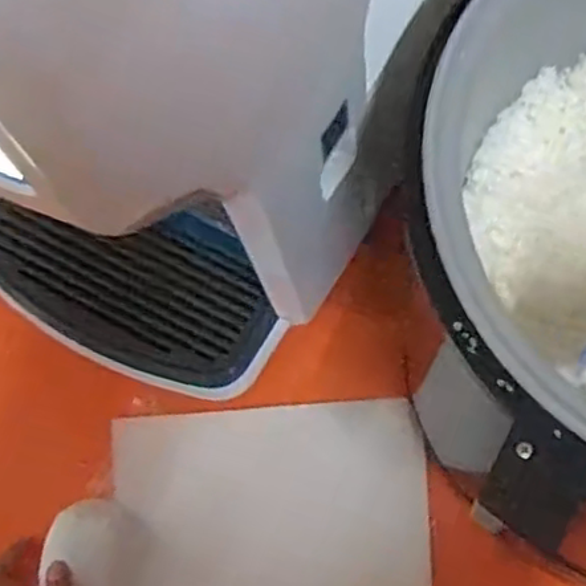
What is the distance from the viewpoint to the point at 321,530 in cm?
64.7

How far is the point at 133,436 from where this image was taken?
688 millimetres

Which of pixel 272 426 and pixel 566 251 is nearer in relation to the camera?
pixel 566 251

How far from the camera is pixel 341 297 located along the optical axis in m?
0.731

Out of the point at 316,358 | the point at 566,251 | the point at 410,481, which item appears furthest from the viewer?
the point at 316,358

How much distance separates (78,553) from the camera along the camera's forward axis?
2.029 feet

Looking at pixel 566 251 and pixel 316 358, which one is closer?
pixel 566 251

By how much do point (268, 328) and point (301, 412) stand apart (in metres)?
0.078

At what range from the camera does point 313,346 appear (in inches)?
28.74

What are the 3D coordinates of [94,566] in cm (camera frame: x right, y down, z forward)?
(-14.9, 20.8, 61.0)

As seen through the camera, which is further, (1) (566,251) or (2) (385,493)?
(2) (385,493)

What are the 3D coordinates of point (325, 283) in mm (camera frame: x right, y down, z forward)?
(28, -7, 675)

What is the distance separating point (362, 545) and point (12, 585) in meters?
0.274

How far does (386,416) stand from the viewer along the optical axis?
65.9 centimetres

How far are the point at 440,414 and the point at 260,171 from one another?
287mm

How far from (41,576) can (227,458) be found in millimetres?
165

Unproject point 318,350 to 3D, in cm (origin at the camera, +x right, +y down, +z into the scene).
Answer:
(2.5, 5.3, 73.1)

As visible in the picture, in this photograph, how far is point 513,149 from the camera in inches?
21.04

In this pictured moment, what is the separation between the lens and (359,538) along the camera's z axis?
643 millimetres

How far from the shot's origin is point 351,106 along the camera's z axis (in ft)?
1.644

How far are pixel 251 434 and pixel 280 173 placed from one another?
270 millimetres

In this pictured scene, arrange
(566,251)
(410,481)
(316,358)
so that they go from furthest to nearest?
(316,358) > (410,481) > (566,251)

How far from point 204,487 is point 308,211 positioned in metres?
0.259
